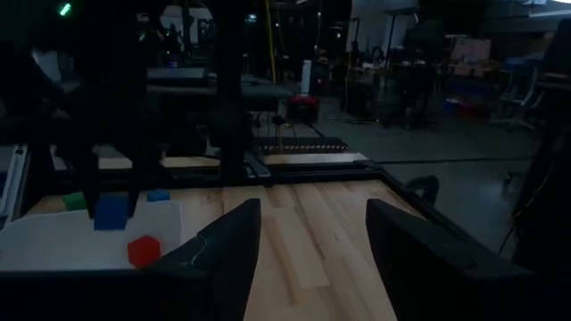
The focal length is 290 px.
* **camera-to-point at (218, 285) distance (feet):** 0.2
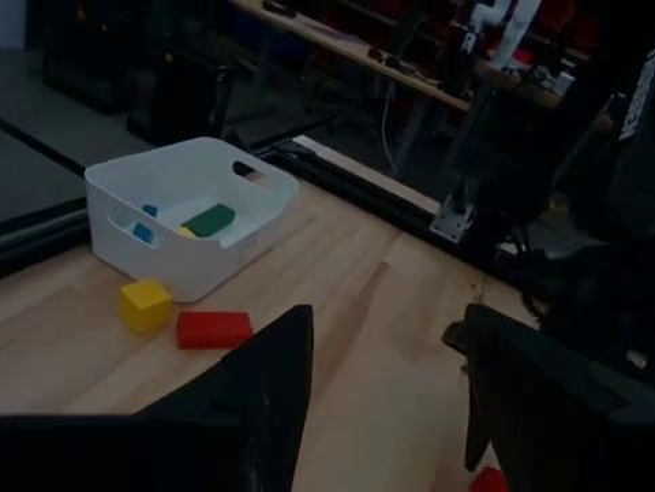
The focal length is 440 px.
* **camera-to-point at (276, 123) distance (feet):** 11.2
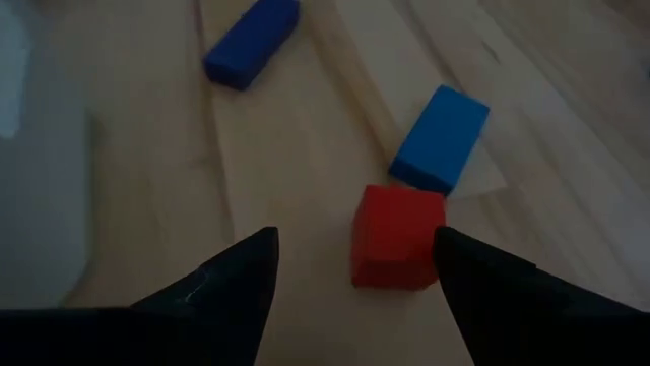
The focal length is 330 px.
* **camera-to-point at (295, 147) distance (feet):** 0.5
